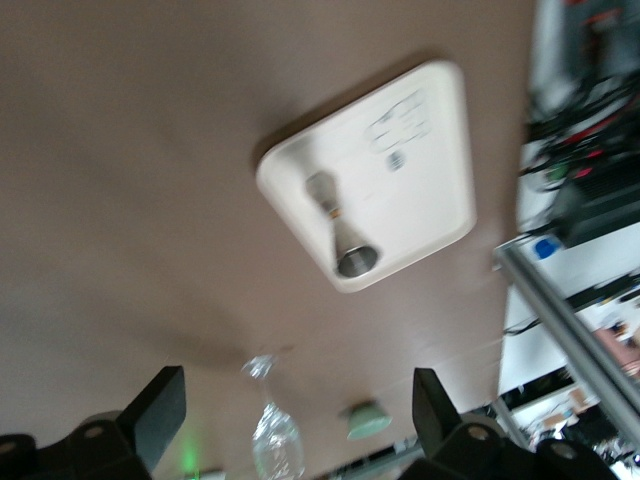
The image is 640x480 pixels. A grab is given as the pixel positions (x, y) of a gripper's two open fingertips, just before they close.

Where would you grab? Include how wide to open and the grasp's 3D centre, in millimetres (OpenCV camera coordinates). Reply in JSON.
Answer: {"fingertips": [[325, 262], [378, 226]], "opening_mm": 66, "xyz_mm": [29, 1, 391]}

